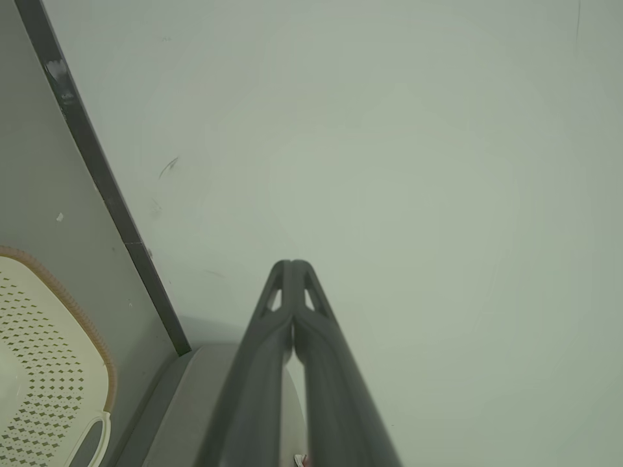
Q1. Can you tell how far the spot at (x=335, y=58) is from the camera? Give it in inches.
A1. Approximately 18.7 inches.

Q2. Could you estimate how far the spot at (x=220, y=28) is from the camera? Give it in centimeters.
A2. Approximately 46.6 centimeters.

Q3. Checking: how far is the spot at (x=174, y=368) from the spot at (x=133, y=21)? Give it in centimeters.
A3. Approximately 70.0 centimeters.

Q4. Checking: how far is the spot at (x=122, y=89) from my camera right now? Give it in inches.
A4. Approximately 20.6 inches.

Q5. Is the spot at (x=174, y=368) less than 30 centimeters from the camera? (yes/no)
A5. No.

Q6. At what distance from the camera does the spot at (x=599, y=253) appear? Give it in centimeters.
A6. Approximately 57.5 centimeters.

